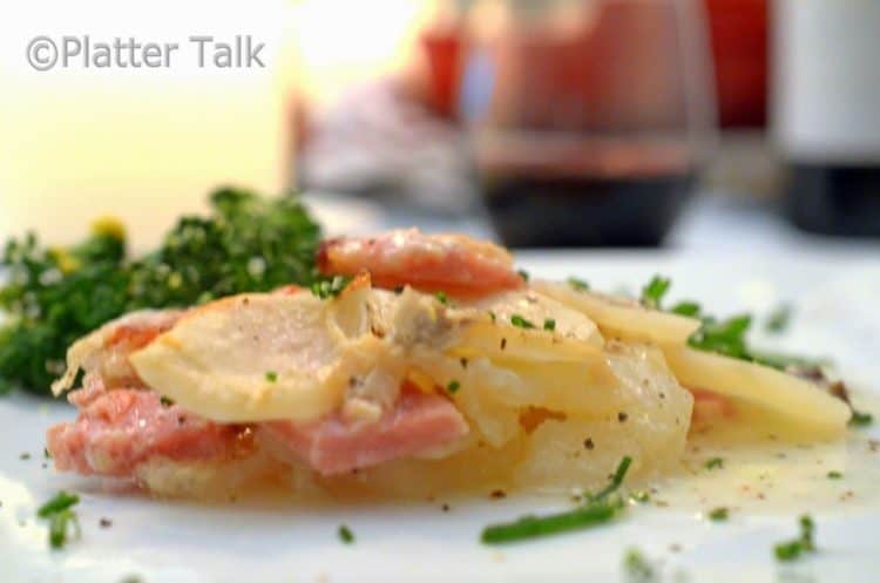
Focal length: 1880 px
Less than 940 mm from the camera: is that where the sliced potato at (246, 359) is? yes
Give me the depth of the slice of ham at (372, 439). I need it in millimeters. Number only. 370
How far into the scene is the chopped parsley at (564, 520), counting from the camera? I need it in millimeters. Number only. 362
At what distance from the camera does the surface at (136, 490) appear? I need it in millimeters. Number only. 386
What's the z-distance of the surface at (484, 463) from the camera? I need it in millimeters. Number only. 391
